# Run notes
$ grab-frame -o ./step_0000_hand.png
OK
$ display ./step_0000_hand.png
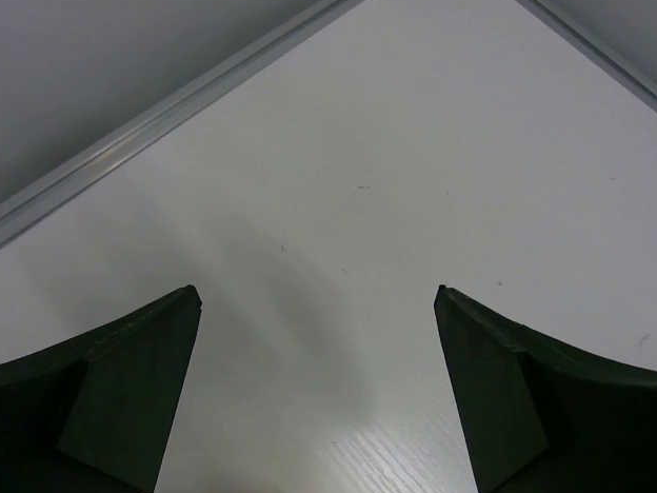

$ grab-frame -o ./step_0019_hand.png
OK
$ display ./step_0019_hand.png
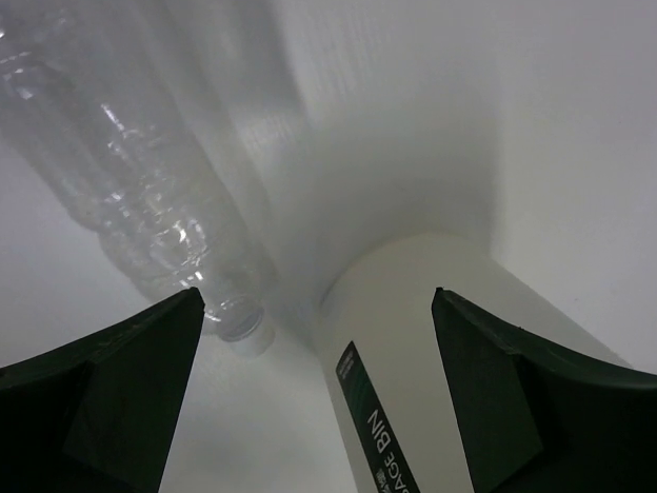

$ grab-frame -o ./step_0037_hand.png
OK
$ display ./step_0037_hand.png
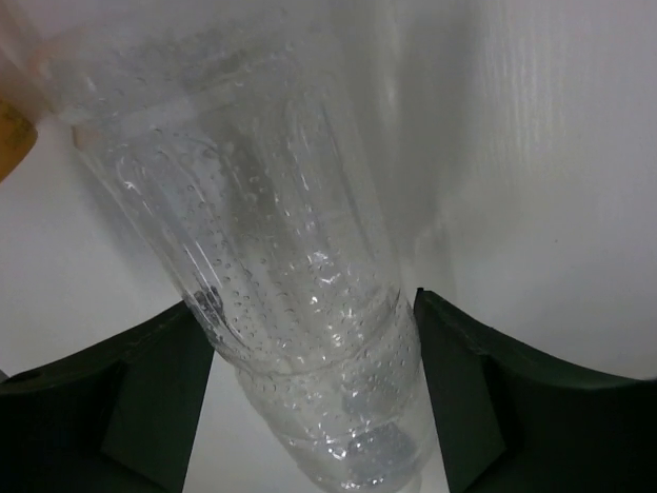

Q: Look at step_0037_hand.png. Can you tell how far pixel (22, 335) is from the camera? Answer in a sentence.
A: Measured from the camera, pixel (22, 335) is 18.9 centimetres away.
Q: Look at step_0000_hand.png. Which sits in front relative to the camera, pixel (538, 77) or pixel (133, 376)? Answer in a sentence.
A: Between pixel (538, 77) and pixel (133, 376), the one closer to the camera is pixel (133, 376).
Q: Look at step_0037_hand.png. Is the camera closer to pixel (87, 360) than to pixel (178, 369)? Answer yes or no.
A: yes
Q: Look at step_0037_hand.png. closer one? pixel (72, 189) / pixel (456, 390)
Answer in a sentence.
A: The nearer to the camera, of pixel (72, 189) and pixel (456, 390), is pixel (456, 390).
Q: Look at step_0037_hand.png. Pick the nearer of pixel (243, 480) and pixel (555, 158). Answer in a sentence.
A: Comparing how far pixel (243, 480) and pixel (555, 158) are from the camera, the nearer is pixel (555, 158).
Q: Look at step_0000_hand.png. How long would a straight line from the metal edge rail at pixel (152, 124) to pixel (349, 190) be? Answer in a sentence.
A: Measured point to point, the metal edge rail at pixel (152, 124) and pixel (349, 190) are 16.1 centimetres apart.
